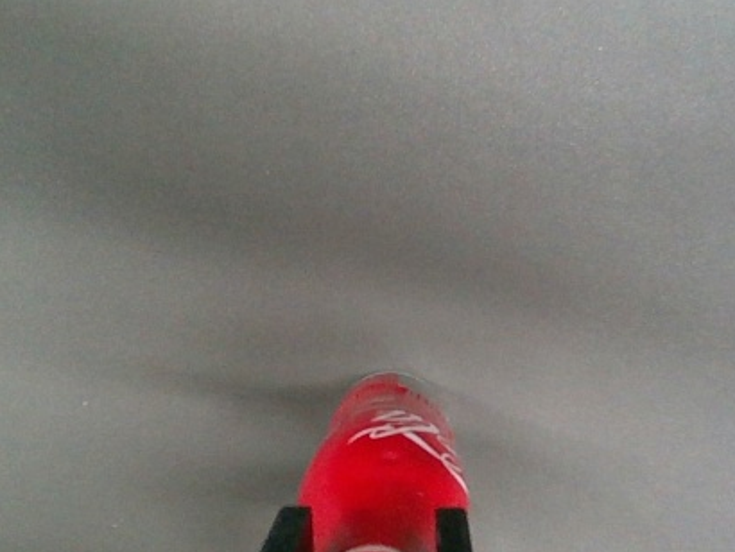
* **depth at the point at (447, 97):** 302 mm
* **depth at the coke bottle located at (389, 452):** 186 mm
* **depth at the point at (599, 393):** 302 mm
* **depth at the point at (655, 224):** 299 mm
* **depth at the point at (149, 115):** 308 mm
